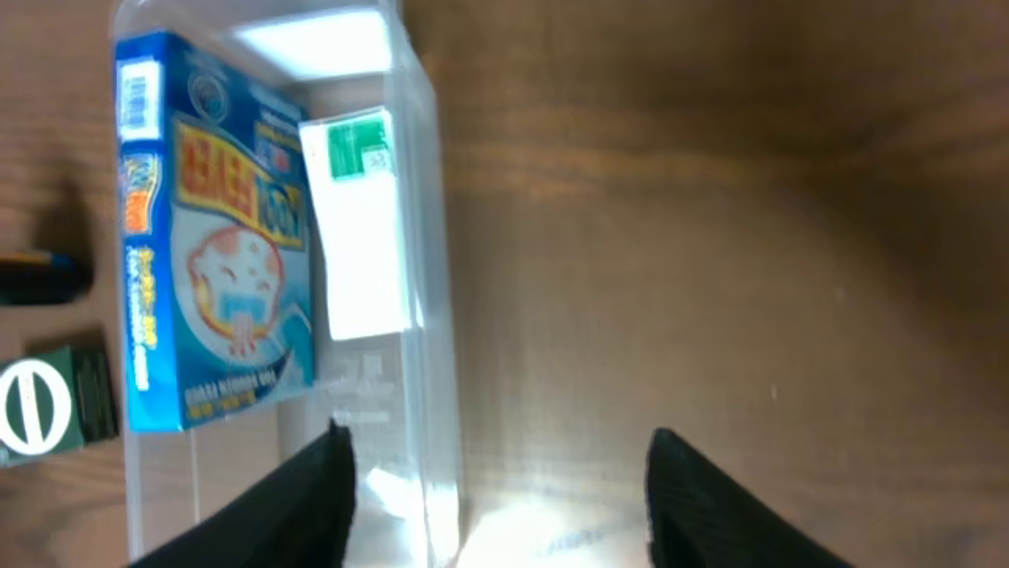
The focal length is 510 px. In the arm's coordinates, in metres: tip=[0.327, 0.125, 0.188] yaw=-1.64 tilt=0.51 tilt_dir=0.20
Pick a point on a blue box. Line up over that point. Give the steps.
Blue box: pixel (215, 210)
Spot straight below the gripper: (552, 364)
Gap right in the picture ≈ -0.154 m
Gap up in the picture ≈ 0.077 m
Picture right, in the arm's axes = (cos(yaw), sin(yaw)) = (cos(-1.64), sin(-1.64)) = (-0.069, -0.998)
Picture up, in the arm's axes = (-sin(yaw), cos(yaw)) = (0.998, -0.069)
Move = gap right * picture right + gap up * picture up = -0.154 * (-0.069, -0.998) + 0.077 * (0.998, -0.069) = (0.087, 0.148) m
New position = tip + move = (0.327, 0.125) + (0.087, 0.148) = (0.414, 0.273) m
Distance to move = sqrt(0.087^2 + 0.148^2) = 0.172 m
Already lined up (within 0.02 m)? 0.172 >= 0.02, so no
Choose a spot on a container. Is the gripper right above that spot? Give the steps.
Container: pixel (327, 49)
Spot straight below the gripper: (552, 364)
Gap right in the picture ≈ -0.121 m
Gap up in the picture ≈ 0.173 m
Picture right, in the arm's axes = (cos(yaw), sin(yaw)) = (cos(-1.64), sin(-1.64)) = (-0.069, -0.998)
Picture up, in the arm's axes = (-sin(yaw), cos(yaw)) = (0.998, -0.069)
Move = gap right * picture right + gap up * picture up = -0.121 * (-0.069, -0.998) + 0.173 * (0.998, -0.069) = (0.181, 0.109) m
New position = tip + move = (0.327, 0.125) + (0.181, 0.109) = (0.508, 0.234) m
Distance to move = sqrt(0.181^2 + 0.109^2) = 0.211 m
Lined up (within 0.02 m)? 0.211 >= 0.02, so no
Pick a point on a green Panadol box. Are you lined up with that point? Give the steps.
Green Panadol box: pixel (57, 407)
Spot straight below the gripper: (552, 364)
Gap right in the picture ≈ -0.297 m
Gap up in the picture ≈ -0.030 m
Picture right, in the arm's axes = (cos(yaw), sin(yaw)) = (cos(-1.64), sin(-1.64)) = (-0.069, -0.998)
Picture up, in the arm's axes = (-sin(yaw), cos(yaw)) = (0.998, -0.069)
Move = gap right * picture right + gap up * picture up = -0.297 * (-0.069, -0.998) + (-0.030) * (0.998, -0.069) = (-0.009, 0.298) m
New position = tip + move = (0.327, 0.125) + (-0.009, 0.298) = (0.318, 0.423) m
Distance to move = sqrt((-0.009)^2 + 0.298^2) = 0.298 m
Lined up (within 0.02 m)? 0.298 >= 0.02, so no
